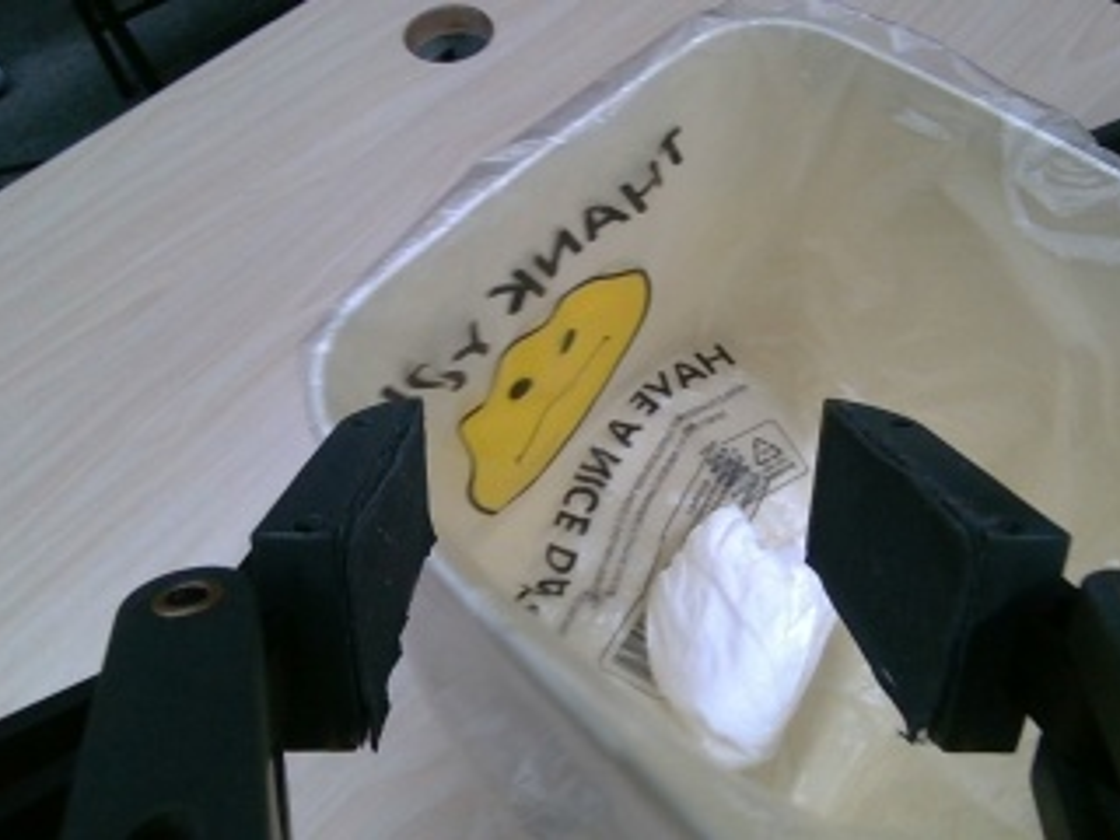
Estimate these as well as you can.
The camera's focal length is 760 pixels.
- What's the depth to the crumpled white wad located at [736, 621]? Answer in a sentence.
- In camera coordinates, the crumpled white wad located at [736, 621] has a depth of 26cm.
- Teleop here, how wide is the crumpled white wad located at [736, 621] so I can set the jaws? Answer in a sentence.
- The crumpled white wad located at [736, 621] measures 6cm across.
